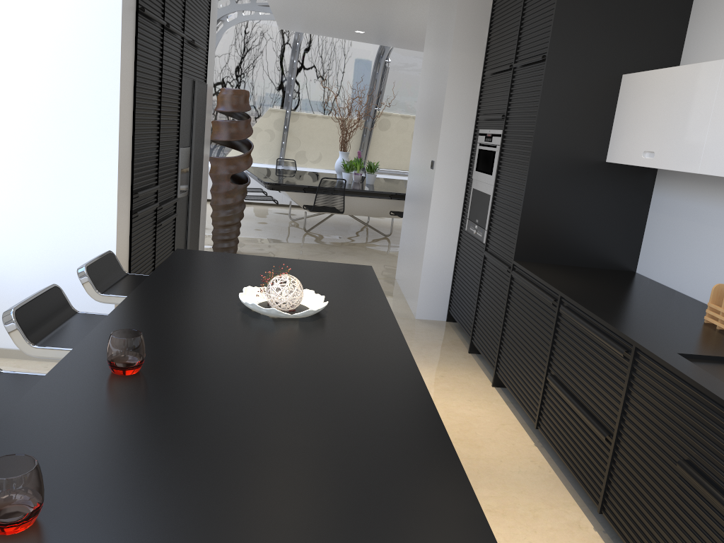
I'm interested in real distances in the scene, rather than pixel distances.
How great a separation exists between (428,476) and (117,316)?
1.26 m

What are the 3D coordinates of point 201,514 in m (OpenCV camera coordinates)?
(-0.29, 0.43, 1.11)

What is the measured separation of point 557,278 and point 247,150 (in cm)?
455

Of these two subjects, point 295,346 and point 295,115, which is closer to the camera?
point 295,346

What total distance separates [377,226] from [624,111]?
22.9ft

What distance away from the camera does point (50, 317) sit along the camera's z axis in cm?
225

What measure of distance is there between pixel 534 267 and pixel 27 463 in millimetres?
3179

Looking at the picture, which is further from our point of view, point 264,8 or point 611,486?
point 264,8

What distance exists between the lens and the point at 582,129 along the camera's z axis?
3784 millimetres

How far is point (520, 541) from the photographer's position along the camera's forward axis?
2.54 metres

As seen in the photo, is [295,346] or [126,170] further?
[126,170]

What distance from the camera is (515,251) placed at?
392 centimetres

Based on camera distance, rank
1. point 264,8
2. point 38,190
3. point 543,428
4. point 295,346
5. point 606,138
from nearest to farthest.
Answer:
point 295,346
point 543,428
point 38,190
point 606,138
point 264,8

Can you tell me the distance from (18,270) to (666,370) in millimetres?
3394

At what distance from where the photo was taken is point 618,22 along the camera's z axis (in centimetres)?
366

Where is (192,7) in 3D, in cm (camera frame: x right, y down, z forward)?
(-135, -211, 501)

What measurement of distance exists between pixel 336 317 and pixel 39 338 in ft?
3.35

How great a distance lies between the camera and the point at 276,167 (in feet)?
35.3

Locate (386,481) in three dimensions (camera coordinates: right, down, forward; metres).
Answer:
(0.05, 0.43, 1.28)

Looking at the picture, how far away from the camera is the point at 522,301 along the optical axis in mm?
3730

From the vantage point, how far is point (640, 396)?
241cm

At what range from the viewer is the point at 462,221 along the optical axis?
208 inches

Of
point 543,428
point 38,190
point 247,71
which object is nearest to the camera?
point 543,428
